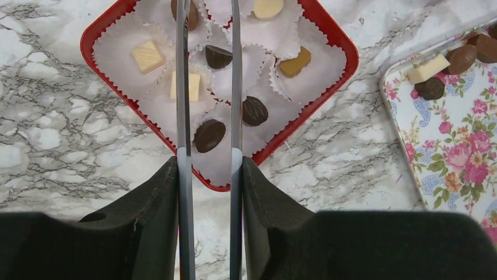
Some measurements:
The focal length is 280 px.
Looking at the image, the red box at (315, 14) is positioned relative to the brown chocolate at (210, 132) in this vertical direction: up.
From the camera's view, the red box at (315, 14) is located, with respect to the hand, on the right.
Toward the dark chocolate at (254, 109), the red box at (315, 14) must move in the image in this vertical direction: down.
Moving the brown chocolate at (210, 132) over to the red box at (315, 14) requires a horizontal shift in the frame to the right.
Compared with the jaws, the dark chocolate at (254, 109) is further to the right in the image.
